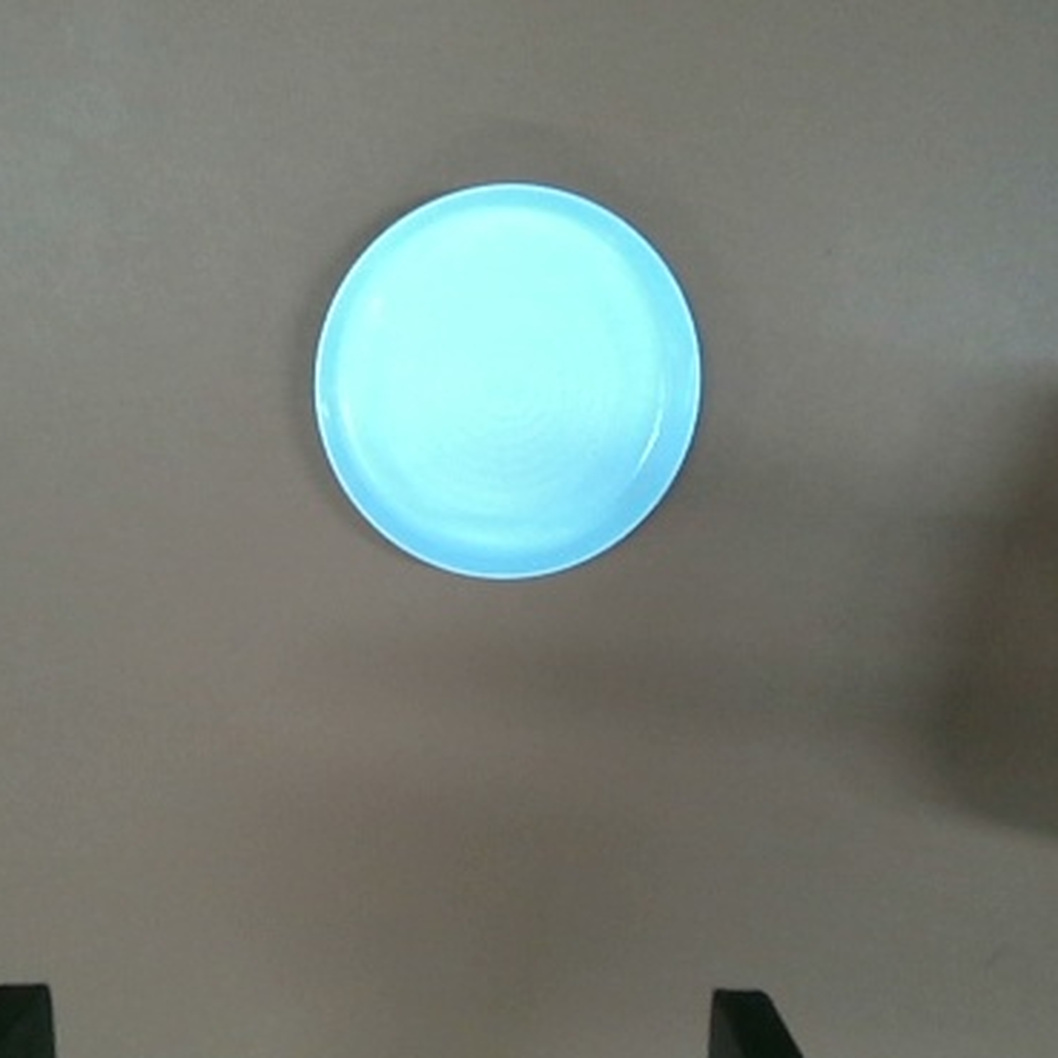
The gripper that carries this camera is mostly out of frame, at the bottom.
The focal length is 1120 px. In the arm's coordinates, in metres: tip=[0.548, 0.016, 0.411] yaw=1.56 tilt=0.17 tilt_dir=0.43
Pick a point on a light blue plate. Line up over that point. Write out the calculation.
Light blue plate: pixel (508, 368)
Where the gripper would land: (371, 562)
Offset right in the image ≈ 0.070 m
Offset up in the image ≈ 0.096 m
Image right, in the arm's axes = (cos(yaw), sin(yaw)) = (cos(1.56), sin(1.56)) = (0.011, 1.000)
Image up, in the arm's axes = (-sin(yaw), cos(yaw)) = (-1.000, 0.011)
Move = offset right · image right + offset up · image up = 0.070 · (0.011, 1.000) + 0.096 · (-1.000, 0.011) = (-0.095, 0.071) m
Target = tip + move = (0.548, 0.016) + (-0.095, 0.071) = (0.453, 0.087) m
Length of the move = √((-0.095)² + 0.071²) = 0.119 m
Lined up to begin with (within 0.02 m)? 0.119 ≥ 0.02, so no
